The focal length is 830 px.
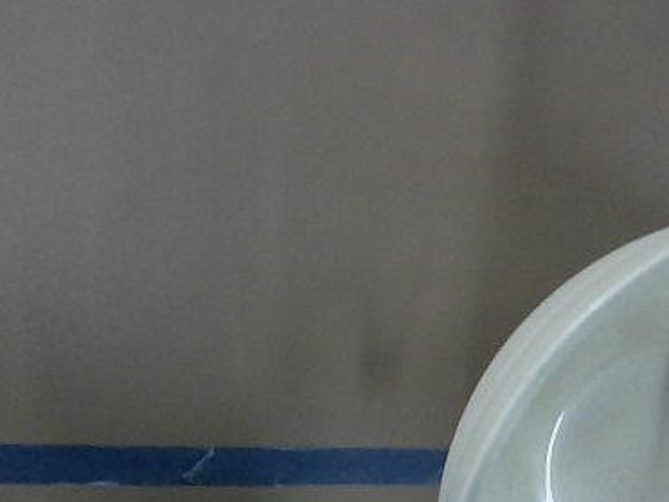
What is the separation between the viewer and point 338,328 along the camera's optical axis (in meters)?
0.204

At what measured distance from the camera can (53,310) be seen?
0.197 m

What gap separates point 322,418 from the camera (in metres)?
0.207

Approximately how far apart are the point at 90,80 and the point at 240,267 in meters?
0.053

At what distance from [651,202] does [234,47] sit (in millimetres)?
108

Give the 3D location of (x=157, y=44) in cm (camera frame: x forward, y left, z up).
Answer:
(19.1, 3.9, 4.6)

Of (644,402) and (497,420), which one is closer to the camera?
(497,420)

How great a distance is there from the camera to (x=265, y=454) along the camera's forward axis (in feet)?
0.678

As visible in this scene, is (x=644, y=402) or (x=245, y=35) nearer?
(x=245, y=35)

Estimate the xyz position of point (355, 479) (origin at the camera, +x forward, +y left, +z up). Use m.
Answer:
(0.210, -0.005, -0.058)

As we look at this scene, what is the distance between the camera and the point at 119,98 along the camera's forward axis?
19.2 centimetres

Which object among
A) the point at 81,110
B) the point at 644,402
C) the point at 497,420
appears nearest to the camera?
the point at 497,420

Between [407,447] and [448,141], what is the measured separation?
3.05 inches

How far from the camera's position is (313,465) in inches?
8.20

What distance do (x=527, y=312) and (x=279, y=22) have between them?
92mm

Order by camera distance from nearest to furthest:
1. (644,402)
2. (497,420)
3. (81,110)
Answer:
1. (497,420)
2. (81,110)
3. (644,402)

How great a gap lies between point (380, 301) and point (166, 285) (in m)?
0.051

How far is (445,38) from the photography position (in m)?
0.196

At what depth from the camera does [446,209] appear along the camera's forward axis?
20.2 cm

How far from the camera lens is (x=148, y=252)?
0.197m

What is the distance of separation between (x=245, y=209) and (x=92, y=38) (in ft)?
0.163

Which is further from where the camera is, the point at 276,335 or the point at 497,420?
the point at 276,335

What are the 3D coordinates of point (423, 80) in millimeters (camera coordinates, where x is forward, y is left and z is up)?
(197, -21, 40)
